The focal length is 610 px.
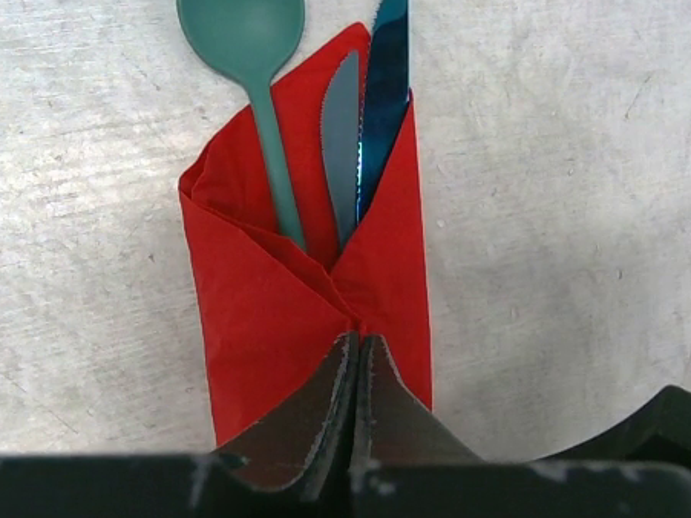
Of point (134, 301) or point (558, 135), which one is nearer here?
point (134, 301)

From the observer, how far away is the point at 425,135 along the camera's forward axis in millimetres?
234

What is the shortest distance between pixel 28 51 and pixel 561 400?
0.24 meters

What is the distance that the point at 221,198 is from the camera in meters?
0.21

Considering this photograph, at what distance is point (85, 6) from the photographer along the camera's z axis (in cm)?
20.4

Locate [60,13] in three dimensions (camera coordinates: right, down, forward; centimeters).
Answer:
(-9.2, -8.0, 20.3)

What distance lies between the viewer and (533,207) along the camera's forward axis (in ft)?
0.81

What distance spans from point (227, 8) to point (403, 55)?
6.5 cm

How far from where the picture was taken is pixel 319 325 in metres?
0.17

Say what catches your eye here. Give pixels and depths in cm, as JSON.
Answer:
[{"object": "paper napkin", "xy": [284, 316], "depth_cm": 17.8}, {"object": "teal spoon", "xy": [242, 17], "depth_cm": 20.8}, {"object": "blue serrated knife", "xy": [386, 71], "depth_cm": 22.5}]

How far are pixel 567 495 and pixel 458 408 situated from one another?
225mm

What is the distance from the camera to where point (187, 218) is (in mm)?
208

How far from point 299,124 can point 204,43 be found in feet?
0.14

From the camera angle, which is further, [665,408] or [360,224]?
[360,224]

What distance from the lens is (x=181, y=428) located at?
22.3cm

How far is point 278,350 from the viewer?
0.582 feet

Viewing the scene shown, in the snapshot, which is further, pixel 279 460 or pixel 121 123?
pixel 121 123

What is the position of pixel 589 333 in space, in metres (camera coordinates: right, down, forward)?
(0.108, 0.033, 0.258)
